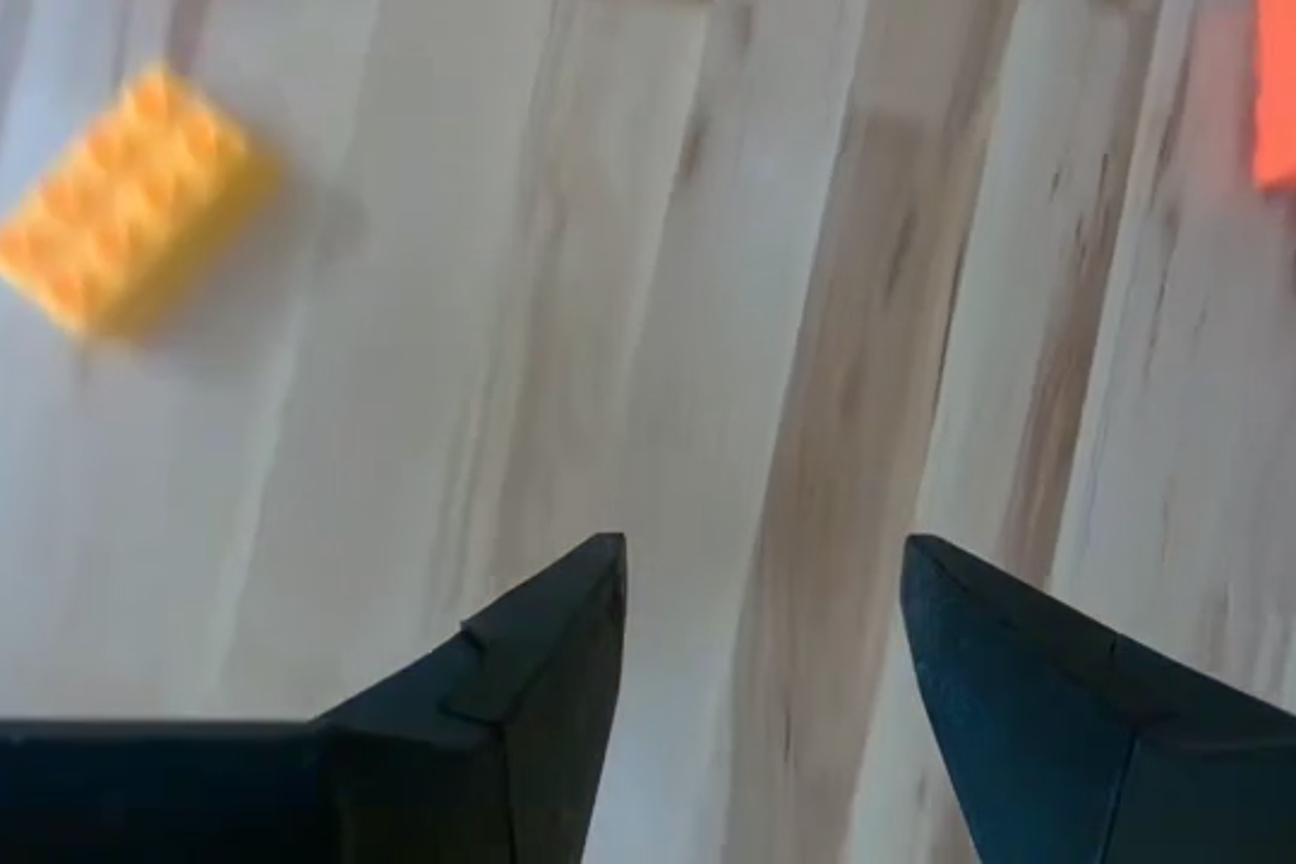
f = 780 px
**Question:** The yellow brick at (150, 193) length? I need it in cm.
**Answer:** 6.5 centimeters.

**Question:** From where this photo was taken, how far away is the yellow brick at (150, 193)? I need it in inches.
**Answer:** 7.5 inches.

